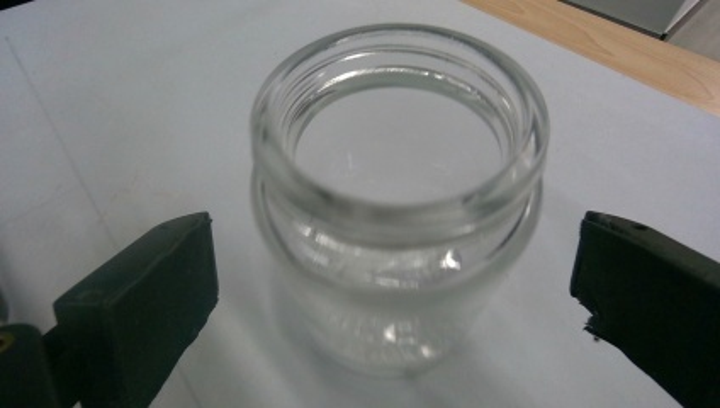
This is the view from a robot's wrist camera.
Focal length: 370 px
Question: Order the point at (466, 160) and the point at (479, 376) by distance to the camera: which is closest?
Answer: point at (479, 376)

Question: For the point at (389, 305) and the point at (201, 138), whose distance to the camera is larger?
Answer: point at (201, 138)

Question: What's the camera depth reading for the point at (410, 113), in inches? Leave out the unit.
Answer: 9.0

Question: Compute the norm of the vector from the point at (479, 376) to the point at (410, 113). I need it in inches. Leave out the unit.
Answer: 5.9

